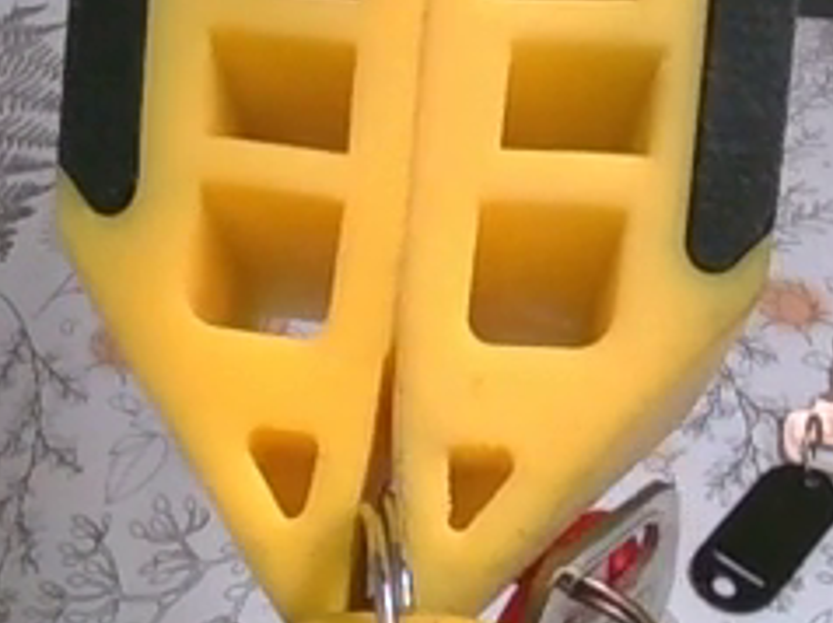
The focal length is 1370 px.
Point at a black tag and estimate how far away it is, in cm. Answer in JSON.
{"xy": [757, 547], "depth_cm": 34.2}
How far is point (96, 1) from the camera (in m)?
0.099
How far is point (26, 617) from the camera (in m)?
0.355
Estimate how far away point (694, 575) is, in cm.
34.0
